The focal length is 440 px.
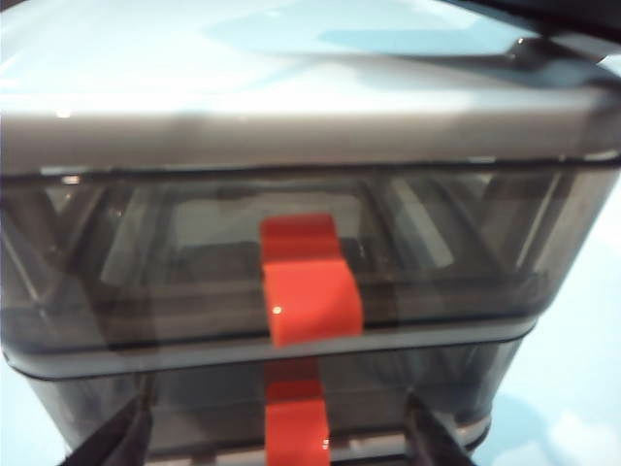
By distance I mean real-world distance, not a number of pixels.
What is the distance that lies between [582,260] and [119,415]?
0.311m

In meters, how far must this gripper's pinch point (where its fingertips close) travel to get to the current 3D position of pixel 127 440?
0.029

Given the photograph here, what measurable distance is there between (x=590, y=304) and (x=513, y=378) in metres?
0.087

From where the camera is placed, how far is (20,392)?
204mm

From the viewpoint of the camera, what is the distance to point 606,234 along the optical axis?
333mm

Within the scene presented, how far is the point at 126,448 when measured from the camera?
83 millimetres

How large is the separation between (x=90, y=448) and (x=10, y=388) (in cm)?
16.8

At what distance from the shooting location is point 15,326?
10.1 cm

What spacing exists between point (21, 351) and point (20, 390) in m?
0.128

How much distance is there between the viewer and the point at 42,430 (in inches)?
7.45

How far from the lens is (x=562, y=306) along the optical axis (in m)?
0.267

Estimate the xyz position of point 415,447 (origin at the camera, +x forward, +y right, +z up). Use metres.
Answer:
(0.086, 0.019, -0.041)

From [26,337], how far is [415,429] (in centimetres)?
8.9

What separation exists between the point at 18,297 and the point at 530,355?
0.757 feet

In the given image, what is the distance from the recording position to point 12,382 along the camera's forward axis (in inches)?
8.18

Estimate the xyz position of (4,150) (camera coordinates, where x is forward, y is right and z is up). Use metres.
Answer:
(0.080, -0.057, 0.015)

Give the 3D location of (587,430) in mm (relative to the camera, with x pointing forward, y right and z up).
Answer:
(200, 122, -89)

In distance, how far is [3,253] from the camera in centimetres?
9.1

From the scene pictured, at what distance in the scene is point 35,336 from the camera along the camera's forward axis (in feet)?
0.338
